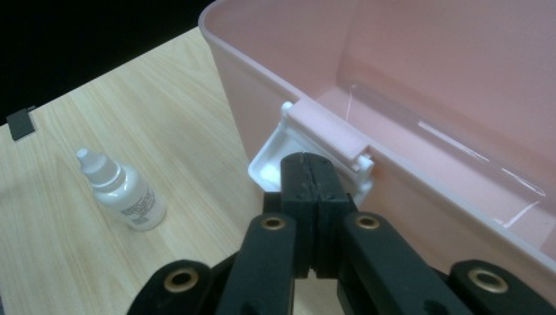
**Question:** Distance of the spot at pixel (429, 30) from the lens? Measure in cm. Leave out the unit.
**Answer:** 22.4

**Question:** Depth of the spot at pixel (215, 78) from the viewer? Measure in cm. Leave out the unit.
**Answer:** 32.3

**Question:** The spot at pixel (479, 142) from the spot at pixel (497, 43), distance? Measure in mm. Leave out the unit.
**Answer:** 81

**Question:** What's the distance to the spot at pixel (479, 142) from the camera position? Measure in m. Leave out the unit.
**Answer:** 0.238

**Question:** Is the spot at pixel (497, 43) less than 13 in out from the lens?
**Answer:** yes

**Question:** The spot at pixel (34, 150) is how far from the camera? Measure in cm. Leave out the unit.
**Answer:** 28.4

